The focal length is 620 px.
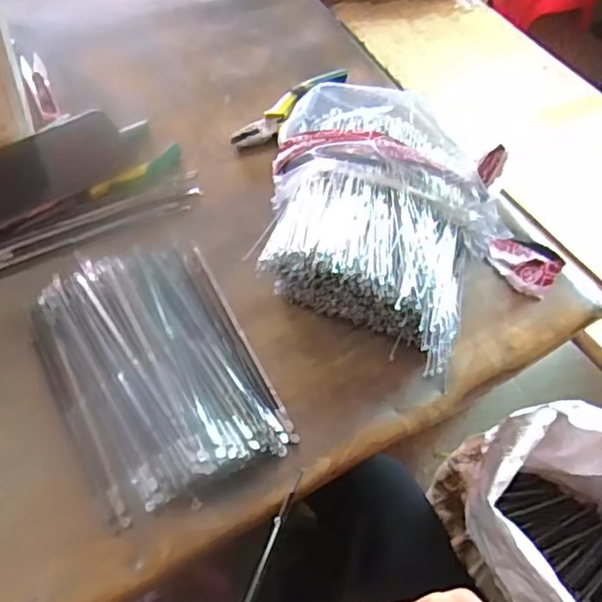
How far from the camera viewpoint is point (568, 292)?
0.56m

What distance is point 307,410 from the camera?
0.47 meters

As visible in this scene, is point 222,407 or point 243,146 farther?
point 243,146

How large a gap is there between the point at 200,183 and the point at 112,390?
22.0cm

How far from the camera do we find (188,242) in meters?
0.53

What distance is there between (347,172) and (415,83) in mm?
592

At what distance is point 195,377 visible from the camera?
437 mm

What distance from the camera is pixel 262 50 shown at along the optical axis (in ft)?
2.24

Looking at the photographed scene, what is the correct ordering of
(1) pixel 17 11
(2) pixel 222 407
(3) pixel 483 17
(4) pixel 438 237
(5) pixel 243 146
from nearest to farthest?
(2) pixel 222 407 → (4) pixel 438 237 → (5) pixel 243 146 → (1) pixel 17 11 → (3) pixel 483 17

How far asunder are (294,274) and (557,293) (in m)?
0.25

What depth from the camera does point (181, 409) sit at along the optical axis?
1.377ft

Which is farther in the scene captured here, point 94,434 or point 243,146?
point 243,146

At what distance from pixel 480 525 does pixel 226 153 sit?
0.41 m

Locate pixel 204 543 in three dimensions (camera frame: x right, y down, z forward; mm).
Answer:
(-65, 162, 416)

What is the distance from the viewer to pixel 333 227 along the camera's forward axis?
47.7 cm

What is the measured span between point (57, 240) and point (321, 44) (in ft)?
1.25

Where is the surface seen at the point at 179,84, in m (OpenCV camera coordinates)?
(-0.123, -0.220, 0.630)

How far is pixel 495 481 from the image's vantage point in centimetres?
51.5

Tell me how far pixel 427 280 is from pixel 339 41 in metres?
0.38

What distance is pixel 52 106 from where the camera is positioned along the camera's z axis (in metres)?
0.60

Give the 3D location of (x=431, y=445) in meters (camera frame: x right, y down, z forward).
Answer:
(0.238, 0.264, 1.135)

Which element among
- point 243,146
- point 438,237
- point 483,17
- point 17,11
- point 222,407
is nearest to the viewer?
point 222,407

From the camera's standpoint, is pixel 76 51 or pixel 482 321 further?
pixel 76 51
